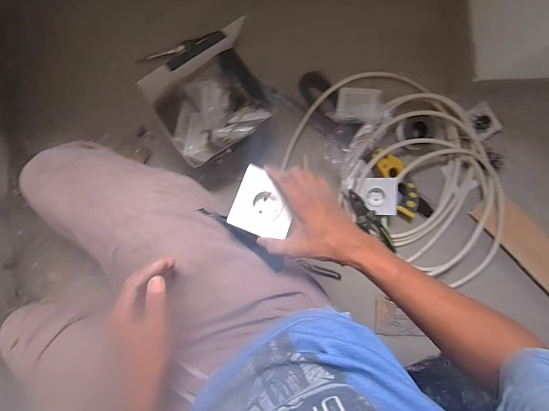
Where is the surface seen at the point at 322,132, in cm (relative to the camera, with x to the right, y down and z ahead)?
(11.5, -17.6, 77.9)

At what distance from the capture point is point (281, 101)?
76.1 cm

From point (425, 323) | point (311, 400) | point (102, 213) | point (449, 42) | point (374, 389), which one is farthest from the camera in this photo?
point (449, 42)

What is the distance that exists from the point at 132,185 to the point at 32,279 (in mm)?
441

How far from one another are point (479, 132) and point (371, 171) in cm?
30.3

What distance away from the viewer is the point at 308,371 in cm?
38.2

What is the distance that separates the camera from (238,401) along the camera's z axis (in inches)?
14.56

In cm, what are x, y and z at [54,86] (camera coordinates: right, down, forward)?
(-49.4, -26.6, 69.6)

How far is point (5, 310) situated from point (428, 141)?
1001 millimetres

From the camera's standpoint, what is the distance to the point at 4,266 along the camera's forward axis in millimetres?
632

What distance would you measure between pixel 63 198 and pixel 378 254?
42.5 centimetres

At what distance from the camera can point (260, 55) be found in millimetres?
747

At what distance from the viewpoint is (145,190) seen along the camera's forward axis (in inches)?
17.91

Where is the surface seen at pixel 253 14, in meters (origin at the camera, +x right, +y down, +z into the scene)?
(-0.048, -0.425, 0.710)

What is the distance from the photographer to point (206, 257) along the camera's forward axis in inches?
17.25

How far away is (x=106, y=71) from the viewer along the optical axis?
714 millimetres

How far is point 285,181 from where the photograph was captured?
42.3cm

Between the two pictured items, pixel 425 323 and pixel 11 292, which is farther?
pixel 11 292

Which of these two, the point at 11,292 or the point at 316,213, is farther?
the point at 11,292

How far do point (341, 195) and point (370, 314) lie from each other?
309mm

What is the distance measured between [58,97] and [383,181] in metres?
0.764

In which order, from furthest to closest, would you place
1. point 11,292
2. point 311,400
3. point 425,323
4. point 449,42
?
1. point 449,42
2. point 11,292
3. point 425,323
4. point 311,400
